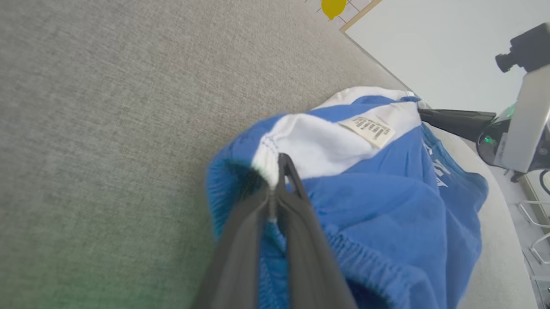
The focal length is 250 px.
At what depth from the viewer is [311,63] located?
209 mm

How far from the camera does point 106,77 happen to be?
0.325ft

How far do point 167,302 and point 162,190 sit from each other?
0.04m

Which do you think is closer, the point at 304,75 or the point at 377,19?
the point at 304,75

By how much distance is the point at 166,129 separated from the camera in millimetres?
109

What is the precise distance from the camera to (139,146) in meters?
0.10

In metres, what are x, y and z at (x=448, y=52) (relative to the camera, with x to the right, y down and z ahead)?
(0.714, -0.421, 1.026)

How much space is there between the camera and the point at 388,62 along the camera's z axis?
1090 millimetres

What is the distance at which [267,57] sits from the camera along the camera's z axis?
17.2cm

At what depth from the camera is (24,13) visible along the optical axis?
0.09m

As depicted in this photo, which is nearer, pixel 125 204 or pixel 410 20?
pixel 125 204

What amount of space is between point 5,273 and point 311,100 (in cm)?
17.9

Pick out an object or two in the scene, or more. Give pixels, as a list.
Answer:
- small white label [367, 129]
- garment [395, 209]

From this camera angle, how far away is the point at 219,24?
152mm

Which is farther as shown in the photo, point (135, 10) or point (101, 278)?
point (135, 10)

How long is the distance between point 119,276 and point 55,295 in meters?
0.02

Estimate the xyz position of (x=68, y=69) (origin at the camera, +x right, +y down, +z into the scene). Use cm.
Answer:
(-8.2, -3.4, 9.1)

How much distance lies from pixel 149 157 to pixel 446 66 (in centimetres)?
133.2
